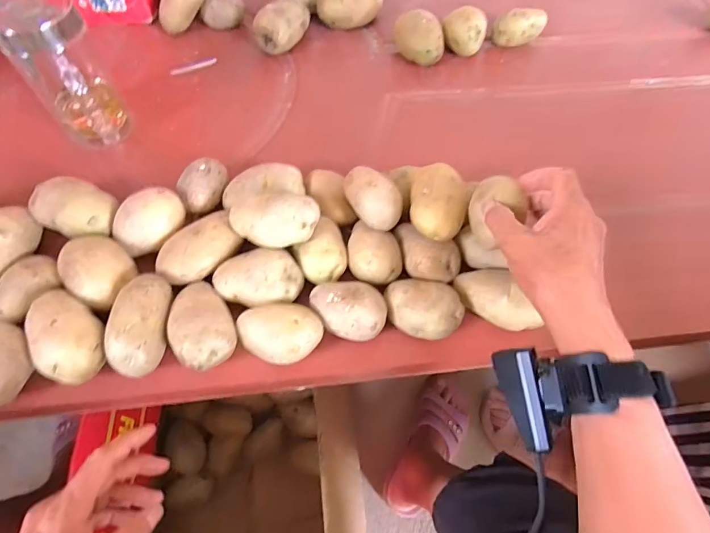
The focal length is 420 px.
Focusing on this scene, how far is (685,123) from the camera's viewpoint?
54.0 centimetres

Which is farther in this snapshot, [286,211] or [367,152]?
[367,152]

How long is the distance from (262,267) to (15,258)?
0.226 m

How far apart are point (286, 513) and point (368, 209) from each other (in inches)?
18.44

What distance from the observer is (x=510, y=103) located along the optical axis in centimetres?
53.4

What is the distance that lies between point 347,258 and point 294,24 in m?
0.349

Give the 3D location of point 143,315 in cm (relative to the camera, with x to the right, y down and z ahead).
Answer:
(-16.9, 3.9, 34.0)

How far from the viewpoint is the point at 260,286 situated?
1.192 feet

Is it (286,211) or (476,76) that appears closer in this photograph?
(286,211)

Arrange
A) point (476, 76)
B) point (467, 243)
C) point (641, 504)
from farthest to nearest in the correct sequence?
1. point (476, 76)
2. point (467, 243)
3. point (641, 504)

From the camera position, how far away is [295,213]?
1.188 feet

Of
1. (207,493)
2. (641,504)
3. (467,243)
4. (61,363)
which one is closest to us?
(641,504)

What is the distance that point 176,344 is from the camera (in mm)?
334

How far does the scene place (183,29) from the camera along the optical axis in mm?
581

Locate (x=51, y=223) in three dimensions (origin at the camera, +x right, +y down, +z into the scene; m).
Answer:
(-0.276, -0.039, 0.386)

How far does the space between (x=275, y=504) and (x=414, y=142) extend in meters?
0.533

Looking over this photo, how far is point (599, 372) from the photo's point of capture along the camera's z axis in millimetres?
252

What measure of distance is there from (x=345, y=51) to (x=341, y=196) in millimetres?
294

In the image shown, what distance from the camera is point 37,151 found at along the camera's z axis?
1.694 feet

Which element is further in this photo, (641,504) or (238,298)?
(238,298)

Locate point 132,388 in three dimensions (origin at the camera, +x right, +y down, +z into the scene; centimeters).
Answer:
(-19.1, 10.5, 36.3)

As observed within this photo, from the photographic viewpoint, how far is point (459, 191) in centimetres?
37.4

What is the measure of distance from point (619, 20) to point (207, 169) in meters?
0.708
